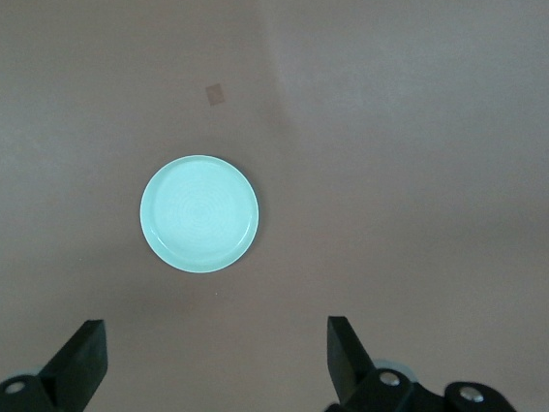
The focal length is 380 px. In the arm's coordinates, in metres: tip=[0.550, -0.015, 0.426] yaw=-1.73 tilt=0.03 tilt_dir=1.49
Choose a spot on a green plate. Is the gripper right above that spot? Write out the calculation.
Green plate: at (198, 206)
Where the gripper would land: (243, 197)
Gap right in the picture ≈ -0.072 m
Gap up in the picture ≈ -0.012 m
Picture right, in the arm's axes = (cos(yaw), sin(yaw)) = (cos(-1.73), sin(-1.73)) = (-0.159, -0.987)
Picture up, in the arm's axes = (-sin(yaw), cos(yaw)) = (0.987, -0.159)
Move = gap right * picture right + gap up * picture up = -0.072 * (-0.159, -0.987) + (-0.012) * (0.987, -0.159) = (0.000, 0.073) m
New position = tip + move = (0.550, -0.015) + (0.000, 0.073) = (0.550, 0.058) m
Length of the move = sqrt(0.000^2 + 0.073^2) = 0.073 m
Lined up (within 0.02 m)? 0.073 >= 0.02, so no
